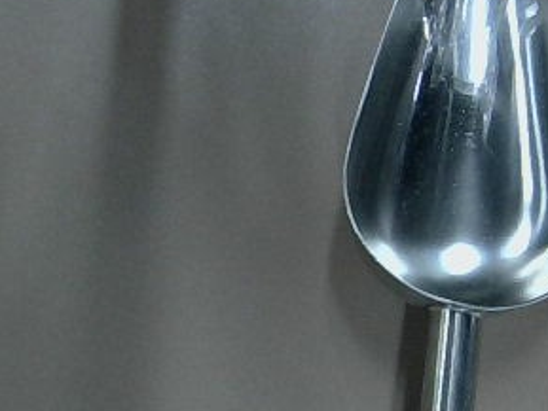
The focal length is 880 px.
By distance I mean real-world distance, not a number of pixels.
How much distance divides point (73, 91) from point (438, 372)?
0.190m

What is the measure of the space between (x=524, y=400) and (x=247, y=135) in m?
0.158

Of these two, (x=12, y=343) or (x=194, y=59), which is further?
(x=194, y=59)

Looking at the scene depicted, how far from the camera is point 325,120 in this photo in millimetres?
380

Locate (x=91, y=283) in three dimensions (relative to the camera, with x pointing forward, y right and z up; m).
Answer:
(0.361, -0.076, -0.032)

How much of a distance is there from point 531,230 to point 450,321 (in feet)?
0.167

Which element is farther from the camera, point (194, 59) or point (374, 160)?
point (194, 59)

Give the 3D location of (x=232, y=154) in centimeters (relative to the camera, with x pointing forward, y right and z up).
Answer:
(37.5, -1.8, 2.2)

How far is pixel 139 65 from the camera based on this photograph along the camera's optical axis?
0.378 m

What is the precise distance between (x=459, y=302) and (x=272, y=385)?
0.086 metres

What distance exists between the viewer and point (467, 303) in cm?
32.4

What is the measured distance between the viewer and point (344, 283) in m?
0.369

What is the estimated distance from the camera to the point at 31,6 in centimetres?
37.9

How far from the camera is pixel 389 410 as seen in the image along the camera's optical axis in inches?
14.25

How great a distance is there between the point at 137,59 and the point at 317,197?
0.320 ft

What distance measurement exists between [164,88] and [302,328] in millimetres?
118

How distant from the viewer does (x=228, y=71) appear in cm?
38.1

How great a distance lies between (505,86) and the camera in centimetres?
36.6

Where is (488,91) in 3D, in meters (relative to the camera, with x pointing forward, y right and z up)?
(0.365, 0.085, 0.045)

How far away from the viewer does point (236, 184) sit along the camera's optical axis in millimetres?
373
